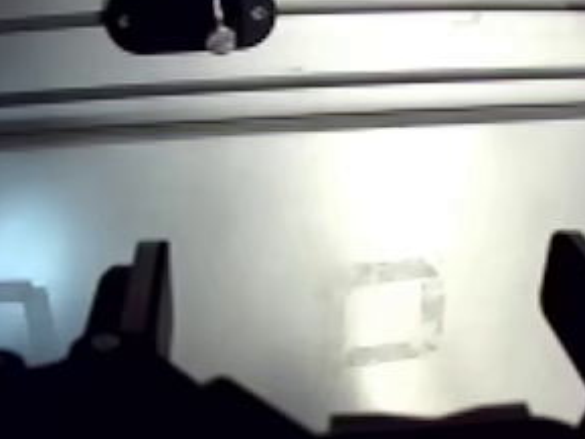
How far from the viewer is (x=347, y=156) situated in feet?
1.702

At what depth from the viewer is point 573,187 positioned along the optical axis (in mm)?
560

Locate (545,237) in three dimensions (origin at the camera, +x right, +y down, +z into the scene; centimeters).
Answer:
(19.6, 1.6, 58.0)

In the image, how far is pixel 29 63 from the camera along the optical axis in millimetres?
466

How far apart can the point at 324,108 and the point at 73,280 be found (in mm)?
213

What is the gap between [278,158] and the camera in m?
0.511

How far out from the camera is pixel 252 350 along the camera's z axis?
589 mm

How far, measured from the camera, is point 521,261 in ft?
1.924

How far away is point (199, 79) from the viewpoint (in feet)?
1.601

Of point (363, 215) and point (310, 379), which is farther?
point (310, 379)

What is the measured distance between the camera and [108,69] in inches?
18.74

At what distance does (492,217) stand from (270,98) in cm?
19.0

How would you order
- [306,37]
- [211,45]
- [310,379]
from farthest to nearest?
[310,379]
[306,37]
[211,45]

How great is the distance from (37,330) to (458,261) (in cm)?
31.8

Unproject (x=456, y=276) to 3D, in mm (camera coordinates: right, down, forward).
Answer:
(125, 44, 583)

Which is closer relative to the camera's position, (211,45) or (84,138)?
(211,45)

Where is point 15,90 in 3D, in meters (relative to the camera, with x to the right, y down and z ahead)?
(-0.178, -0.083, 0.473)

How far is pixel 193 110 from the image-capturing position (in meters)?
0.499

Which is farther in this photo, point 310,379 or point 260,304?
point 310,379

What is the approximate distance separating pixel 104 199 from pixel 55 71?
9.2 centimetres

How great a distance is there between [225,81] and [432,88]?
13.9cm

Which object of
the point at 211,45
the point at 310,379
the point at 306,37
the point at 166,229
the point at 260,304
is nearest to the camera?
the point at 211,45

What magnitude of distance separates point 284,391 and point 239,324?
3.13 inches
